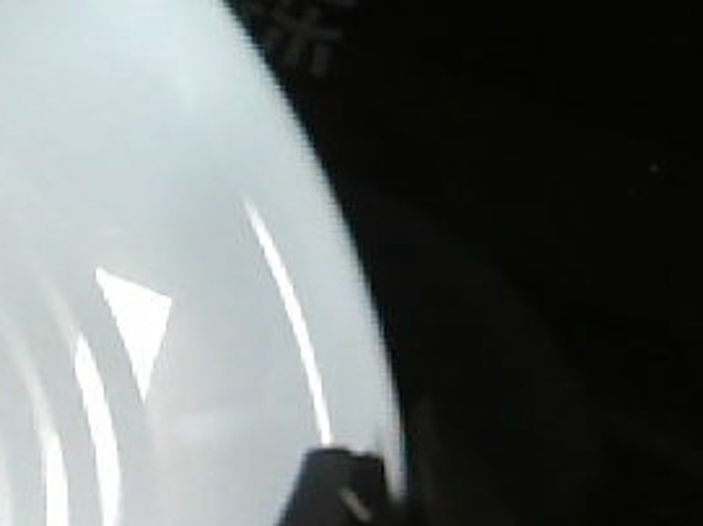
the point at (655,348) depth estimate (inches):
7.5
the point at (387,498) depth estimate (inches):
4.0
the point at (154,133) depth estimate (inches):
4.7
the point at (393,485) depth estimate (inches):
4.1
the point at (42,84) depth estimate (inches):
4.9
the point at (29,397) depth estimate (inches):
5.0
